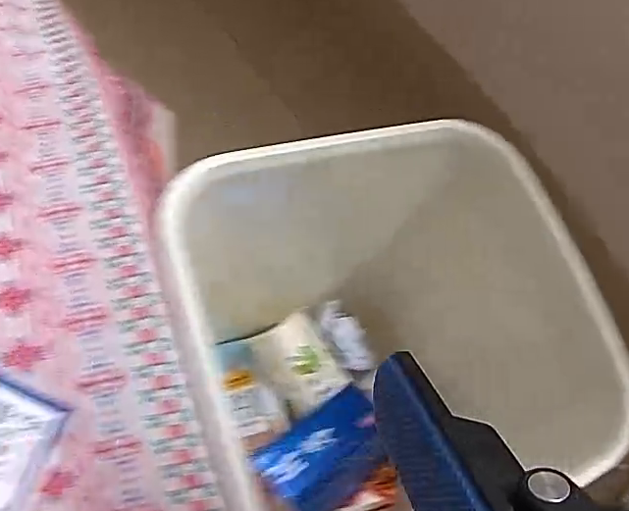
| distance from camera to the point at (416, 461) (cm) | 9.8 |
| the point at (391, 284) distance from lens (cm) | 48.0 |
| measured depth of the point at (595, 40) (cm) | 51.6 |
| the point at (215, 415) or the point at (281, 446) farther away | point at (281, 446) |
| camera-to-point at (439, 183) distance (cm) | 39.6 |
